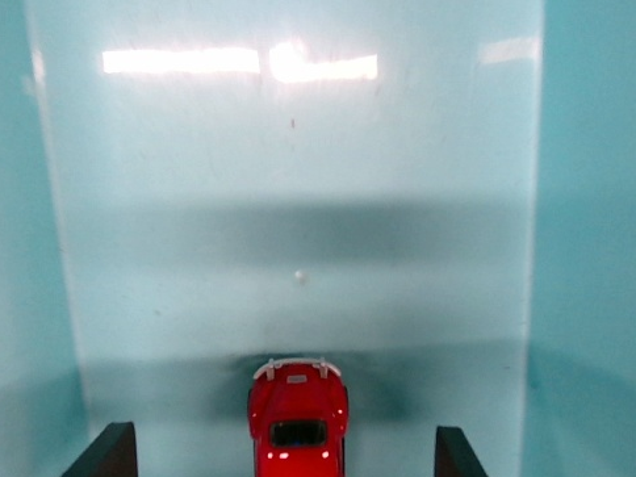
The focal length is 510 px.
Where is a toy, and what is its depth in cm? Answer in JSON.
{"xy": [297, 476], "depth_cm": 20.2}
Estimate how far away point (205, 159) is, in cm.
22.4
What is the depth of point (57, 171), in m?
0.223
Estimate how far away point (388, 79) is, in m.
0.220
